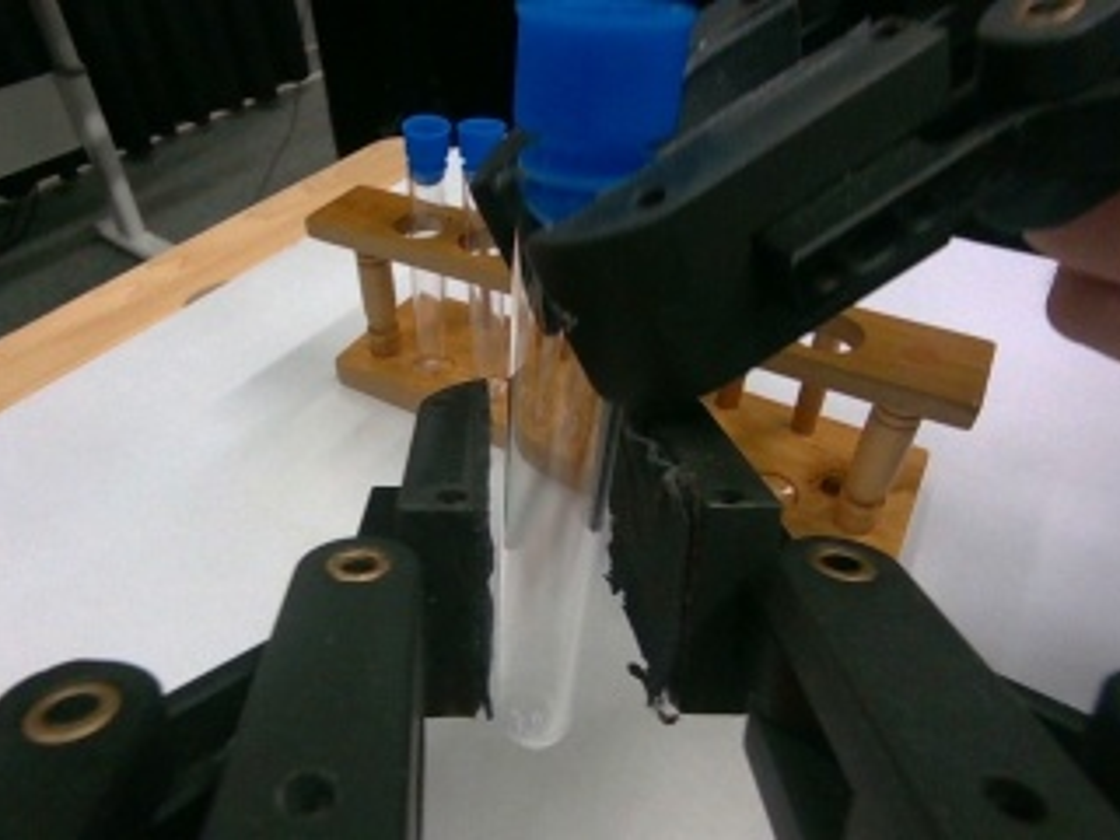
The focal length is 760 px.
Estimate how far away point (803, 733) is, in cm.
7.1
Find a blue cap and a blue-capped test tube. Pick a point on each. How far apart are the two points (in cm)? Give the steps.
Blue cap: pixel (603, 47), depth ≈ 6.5 cm
Blue-capped test tube: pixel (428, 131), depth ≈ 26.1 cm
Difference in the image plane ≈ 7.4 cm
Depth difference = 26.1 − 6.5 = 19.6 cm
Straight-line distance = √(difference in the image plane² + depth difference²) = √(7.4² + 19.6²) = 21.0 cm
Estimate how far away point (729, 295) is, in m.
0.073
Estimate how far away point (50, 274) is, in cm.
170.5
